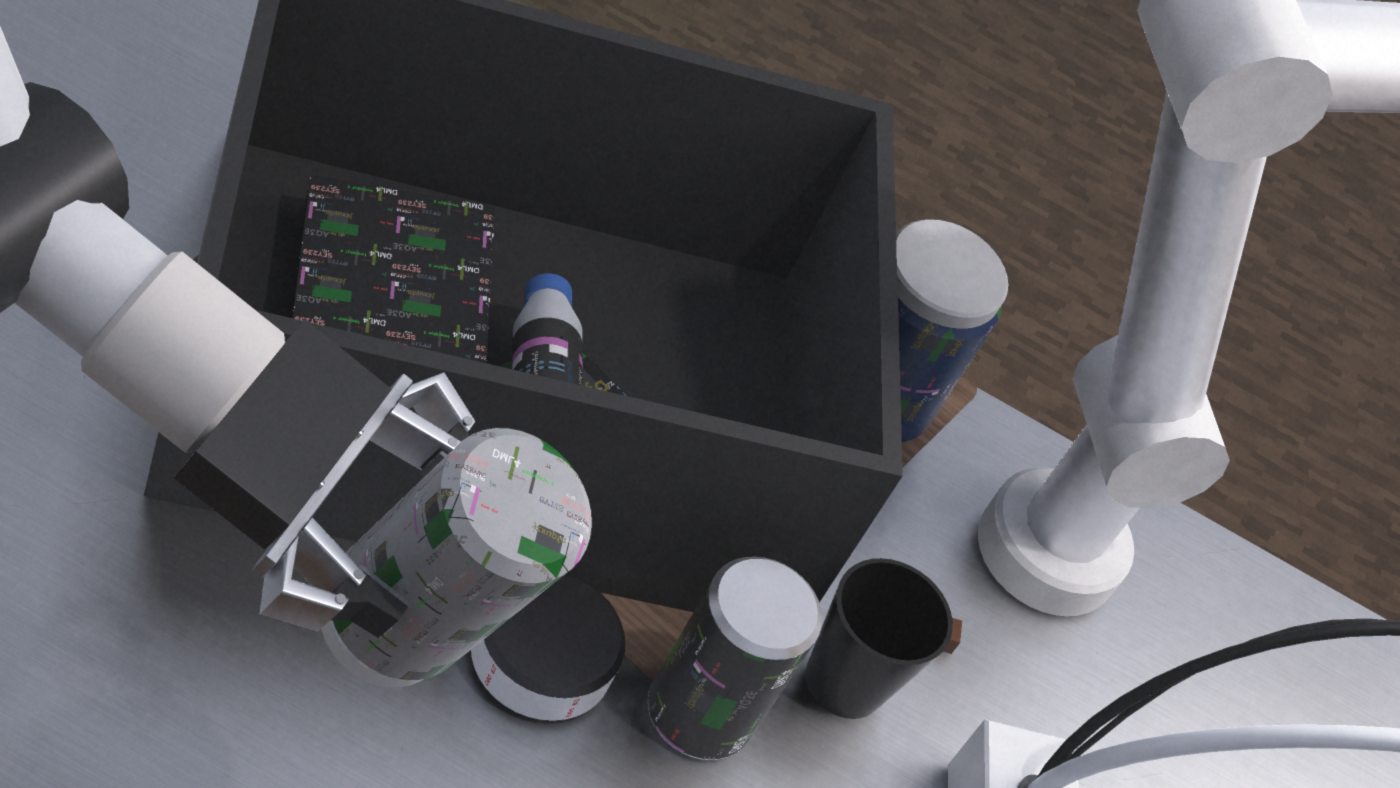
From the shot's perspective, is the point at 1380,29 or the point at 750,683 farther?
the point at 750,683

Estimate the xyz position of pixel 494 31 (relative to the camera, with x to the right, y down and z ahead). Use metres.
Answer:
(-0.127, -0.224, 1.453)

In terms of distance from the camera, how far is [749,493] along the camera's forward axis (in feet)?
4.365

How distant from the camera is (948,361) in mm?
1487

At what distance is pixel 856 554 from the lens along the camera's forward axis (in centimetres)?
149.3

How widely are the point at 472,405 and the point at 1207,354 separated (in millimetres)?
418

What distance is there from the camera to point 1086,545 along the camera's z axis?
1485 mm

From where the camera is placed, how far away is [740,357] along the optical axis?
5.116 ft

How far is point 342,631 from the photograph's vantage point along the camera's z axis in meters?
1.071

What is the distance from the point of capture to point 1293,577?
1.603 m

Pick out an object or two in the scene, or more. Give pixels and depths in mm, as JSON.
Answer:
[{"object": "can", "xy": [554, 653], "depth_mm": 1332}, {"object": "jar", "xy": [466, 554], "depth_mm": 984}]

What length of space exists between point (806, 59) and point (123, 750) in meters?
1.938

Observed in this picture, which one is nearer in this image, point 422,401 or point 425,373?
point 422,401

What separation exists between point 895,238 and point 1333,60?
0.330 metres

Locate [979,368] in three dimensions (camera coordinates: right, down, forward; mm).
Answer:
(332, -30, 2791)

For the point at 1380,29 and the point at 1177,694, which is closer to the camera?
the point at 1380,29

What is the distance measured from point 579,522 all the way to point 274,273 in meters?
0.528

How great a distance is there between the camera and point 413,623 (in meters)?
1.035
